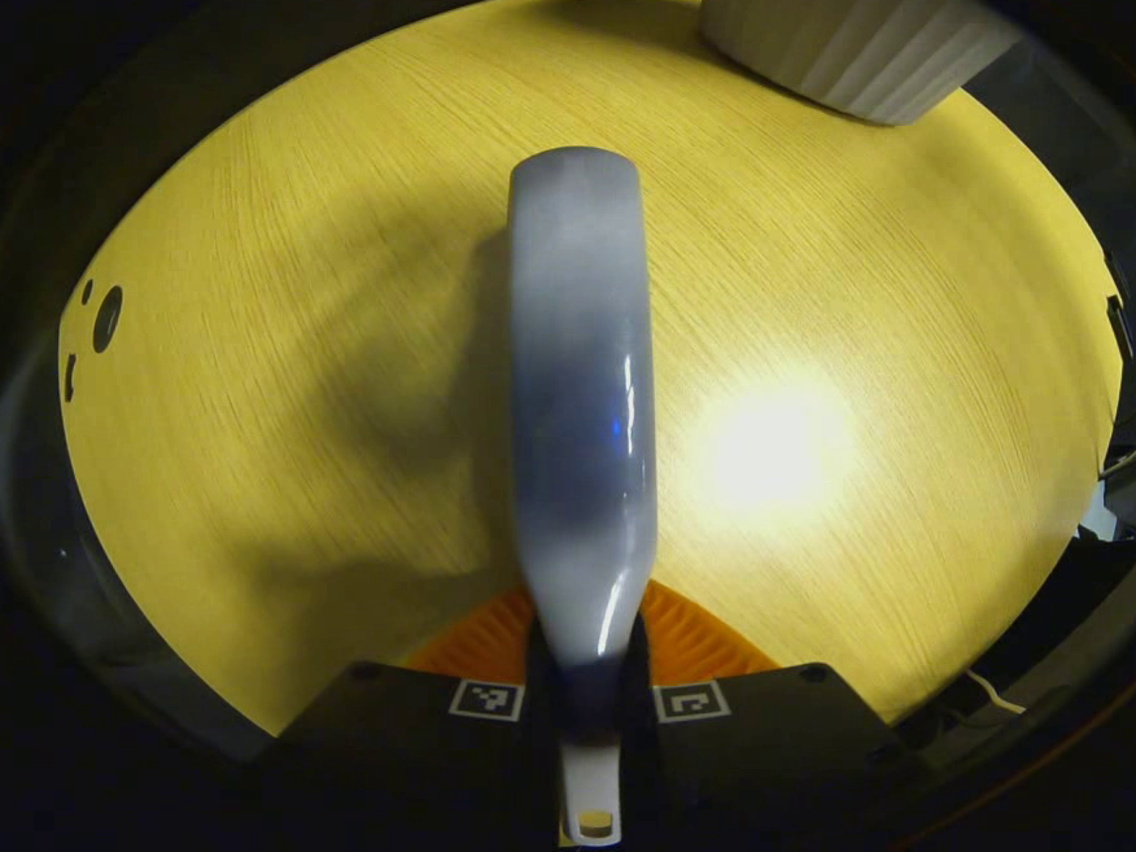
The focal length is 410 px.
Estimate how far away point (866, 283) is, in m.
0.15
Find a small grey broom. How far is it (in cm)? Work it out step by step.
Position in the image: (581, 358)
Edge pixels: (512, 500), (655, 497)
Size in the image = sqrt((655 - 512)^2 + (500 - 497)^2) = 143 px
True size: about 3.5 cm
Depth = focal length * true size / size in the image = 410 * 3.5 / 143 = 10.0 cm
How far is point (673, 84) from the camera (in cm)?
15.4
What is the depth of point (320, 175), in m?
0.14
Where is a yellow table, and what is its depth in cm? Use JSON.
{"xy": [309, 306], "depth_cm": 13.1}
